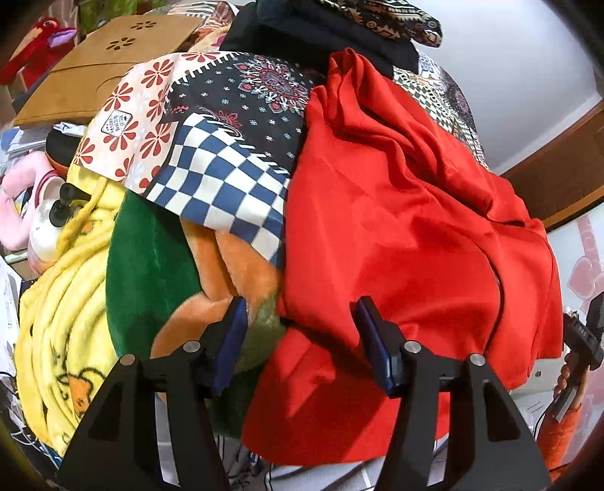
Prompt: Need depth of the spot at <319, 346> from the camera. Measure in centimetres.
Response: Approximately 11.2 centimetres.

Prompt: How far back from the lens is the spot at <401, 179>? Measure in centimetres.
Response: Around 19.5 centimetres.

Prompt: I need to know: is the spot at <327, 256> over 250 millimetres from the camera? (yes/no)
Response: No

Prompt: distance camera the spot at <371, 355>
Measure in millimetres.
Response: 86 millimetres.

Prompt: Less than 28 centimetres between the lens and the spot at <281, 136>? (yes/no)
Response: Yes

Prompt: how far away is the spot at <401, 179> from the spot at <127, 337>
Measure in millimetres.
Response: 250 millimetres or so.

